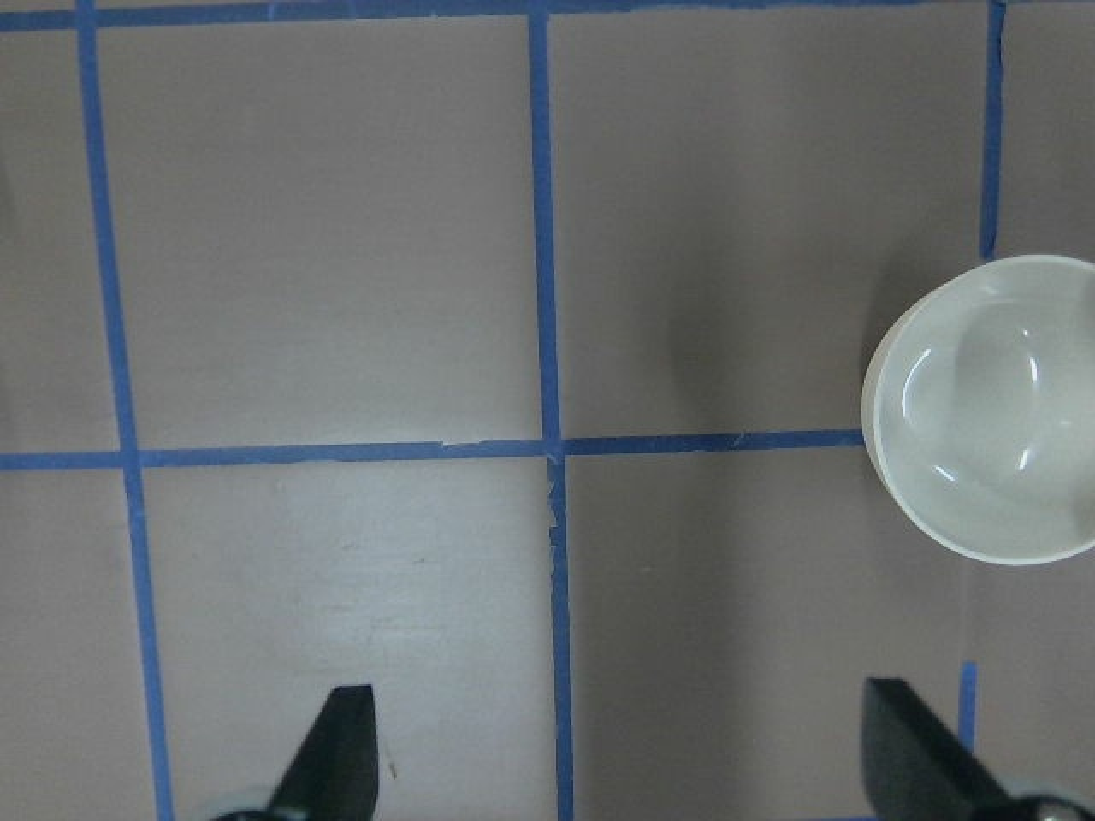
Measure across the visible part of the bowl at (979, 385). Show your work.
Actual size ≈ 14.2 cm
Edge pixels: (977, 267), (977, 558)
Apparent size = 558 - 267 = 291 px
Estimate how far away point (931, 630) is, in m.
0.462
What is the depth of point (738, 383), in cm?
44.3
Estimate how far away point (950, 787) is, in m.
0.111
